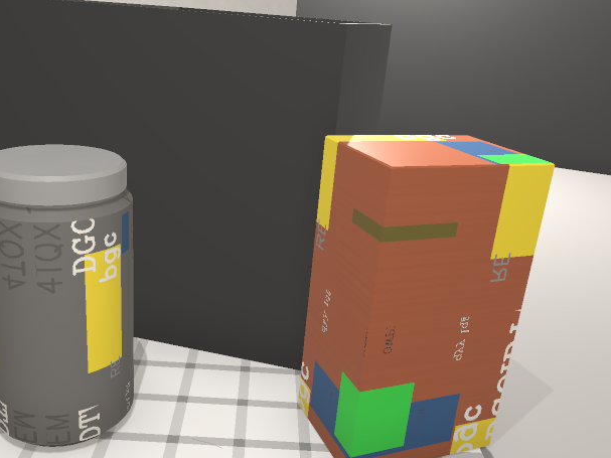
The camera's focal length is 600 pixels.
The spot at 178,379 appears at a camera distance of 37.8 centimetres.
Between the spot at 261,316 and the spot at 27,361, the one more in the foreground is the spot at 27,361.
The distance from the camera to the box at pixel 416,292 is 28.6 centimetres.
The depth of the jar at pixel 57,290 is 27.6 centimetres.
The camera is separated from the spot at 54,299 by 27.7 centimetres.
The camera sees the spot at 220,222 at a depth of 37.9 centimetres.
